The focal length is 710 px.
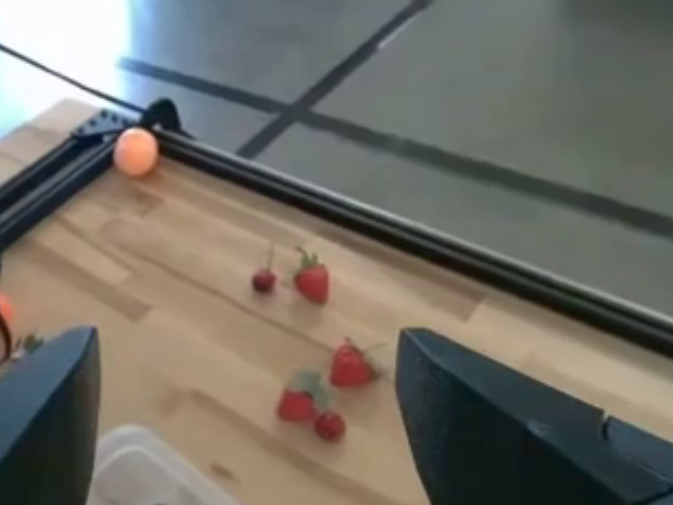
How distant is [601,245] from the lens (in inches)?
77.22

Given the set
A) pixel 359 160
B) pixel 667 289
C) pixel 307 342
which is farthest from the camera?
pixel 359 160

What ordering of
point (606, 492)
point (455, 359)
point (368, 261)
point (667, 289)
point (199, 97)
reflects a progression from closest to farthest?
point (606, 492), point (455, 359), point (368, 261), point (667, 289), point (199, 97)

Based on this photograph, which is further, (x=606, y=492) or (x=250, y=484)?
(x=250, y=484)

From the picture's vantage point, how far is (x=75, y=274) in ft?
2.331

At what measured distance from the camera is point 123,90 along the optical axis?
2.669m

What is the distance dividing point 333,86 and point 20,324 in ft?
6.732

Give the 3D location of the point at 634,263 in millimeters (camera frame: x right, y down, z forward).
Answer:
(715, 24, 1913)

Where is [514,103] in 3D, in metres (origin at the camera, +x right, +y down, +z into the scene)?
(0.558, -0.483, 2.436)

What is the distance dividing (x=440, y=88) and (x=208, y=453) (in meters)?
2.141

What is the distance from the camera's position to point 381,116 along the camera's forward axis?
7.966ft

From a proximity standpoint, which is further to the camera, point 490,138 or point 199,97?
point 199,97

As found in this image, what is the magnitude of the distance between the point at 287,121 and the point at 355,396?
194.1 cm

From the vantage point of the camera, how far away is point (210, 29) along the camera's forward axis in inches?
116.74

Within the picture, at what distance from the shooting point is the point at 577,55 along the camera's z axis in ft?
8.581

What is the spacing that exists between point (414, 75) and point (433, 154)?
0.460 metres

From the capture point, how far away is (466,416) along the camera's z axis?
0.092 metres

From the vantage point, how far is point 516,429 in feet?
0.269

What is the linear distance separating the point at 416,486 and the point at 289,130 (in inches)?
77.10

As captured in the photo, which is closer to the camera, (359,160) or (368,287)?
(368,287)

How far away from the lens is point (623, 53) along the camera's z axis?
2604 mm

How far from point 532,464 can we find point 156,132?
0.831m

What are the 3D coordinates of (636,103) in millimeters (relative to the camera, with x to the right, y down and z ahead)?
(907, -462, 2395)
